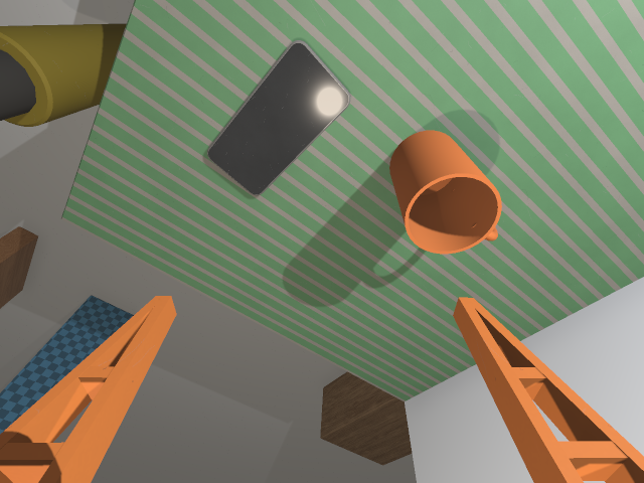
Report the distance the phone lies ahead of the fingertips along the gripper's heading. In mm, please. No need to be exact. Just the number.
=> 285
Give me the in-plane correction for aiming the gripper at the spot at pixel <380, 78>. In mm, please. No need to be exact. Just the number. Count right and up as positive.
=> [62, 35]
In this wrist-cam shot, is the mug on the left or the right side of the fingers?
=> right
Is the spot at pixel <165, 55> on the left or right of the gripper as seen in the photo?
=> left
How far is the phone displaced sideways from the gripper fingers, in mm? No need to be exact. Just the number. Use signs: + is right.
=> -39
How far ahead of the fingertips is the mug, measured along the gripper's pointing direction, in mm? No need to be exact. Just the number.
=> 249
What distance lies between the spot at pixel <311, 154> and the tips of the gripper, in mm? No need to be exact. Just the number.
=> 297
